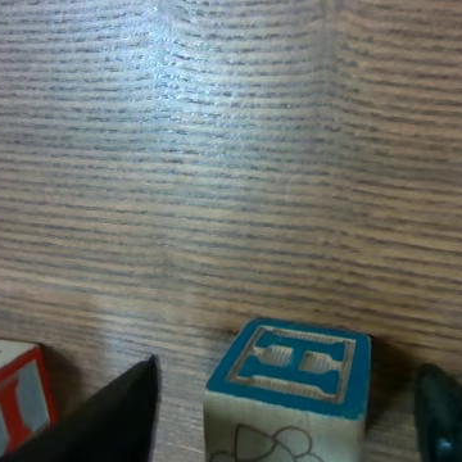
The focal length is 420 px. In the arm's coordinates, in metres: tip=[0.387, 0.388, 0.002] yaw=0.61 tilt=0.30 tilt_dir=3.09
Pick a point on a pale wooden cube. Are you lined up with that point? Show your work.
Pale wooden cube: pixel (286, 389)
Going straight down, the gripper lands at: (286, 382)
Gap right in the image ≈ 0.004 m
Gap up in the image ≈ 0.009 m
Image right, in the arm's axes = (cos(yaw), sin(yaw)) = (cos(0.61), sin(0.61)) = (0.820, 0.573)
Image up, in the arm's axes = (-sin(yaw), cos(yaw)) = (-0.573, 0.820)
Move = gap right × image right + gap up × image up = 0.004 × (0.820, 0.573) + 0.009 × (-0.573, 0.820) = (-0.002, 0.010) m
Goal = tip + move = (0.387, 0.388) + (-0.002, 0.010) = (0.385, 0.398) m
Length of the move = √((-0.002)² + 0.010²) = 0.010 m
Lined up (within 0.02 m)? 0.010 < 0.02, so yes
